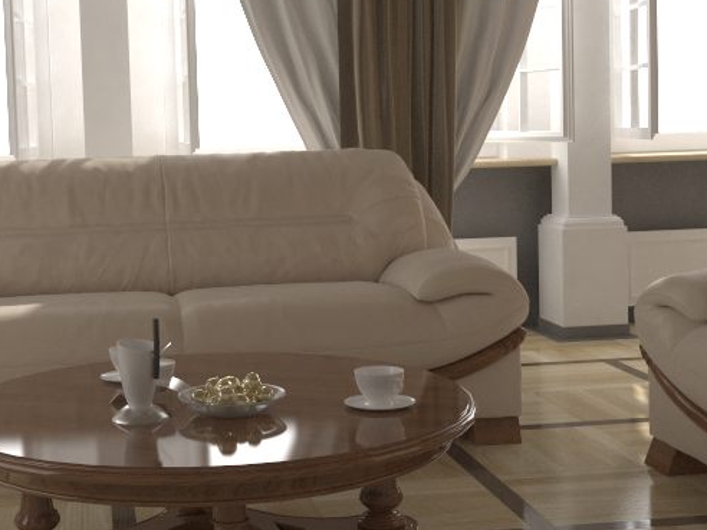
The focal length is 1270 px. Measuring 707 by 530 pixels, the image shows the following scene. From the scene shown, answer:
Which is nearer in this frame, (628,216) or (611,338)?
(611,338)

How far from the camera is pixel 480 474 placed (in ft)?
11.9

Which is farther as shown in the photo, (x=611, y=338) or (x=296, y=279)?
(x=611, y=338)

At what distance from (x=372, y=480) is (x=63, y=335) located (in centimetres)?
149

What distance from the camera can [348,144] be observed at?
16.7 ft

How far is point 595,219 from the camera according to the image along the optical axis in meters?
5.75

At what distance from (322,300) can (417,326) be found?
29cm

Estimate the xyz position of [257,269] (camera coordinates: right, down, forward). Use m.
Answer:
(-0.32, 0.01, 4.24)

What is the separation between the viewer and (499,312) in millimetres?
3871

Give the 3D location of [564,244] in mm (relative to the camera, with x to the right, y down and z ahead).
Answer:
(921, -91, 5706)

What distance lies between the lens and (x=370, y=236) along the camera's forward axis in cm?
431

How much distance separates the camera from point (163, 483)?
2.23 meters

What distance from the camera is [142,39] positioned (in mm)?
5637

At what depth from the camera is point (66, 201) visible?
13.8 ft

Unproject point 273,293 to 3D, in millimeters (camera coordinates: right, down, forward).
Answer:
(-244, 87, 3878)

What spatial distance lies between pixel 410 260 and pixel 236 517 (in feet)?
6.06

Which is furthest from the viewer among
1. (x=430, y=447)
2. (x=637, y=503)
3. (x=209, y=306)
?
(x=209, y=306)

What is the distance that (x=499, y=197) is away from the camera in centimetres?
606

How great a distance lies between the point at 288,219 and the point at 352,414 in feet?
5.83

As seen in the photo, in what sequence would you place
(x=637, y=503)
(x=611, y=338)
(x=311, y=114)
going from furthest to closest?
(x=611, y=338)
(x=311, y=114)
(x=637, y=503)

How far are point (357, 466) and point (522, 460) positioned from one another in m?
1.53

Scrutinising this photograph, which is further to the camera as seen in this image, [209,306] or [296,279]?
[296,279]

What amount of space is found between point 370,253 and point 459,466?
2.92 ft
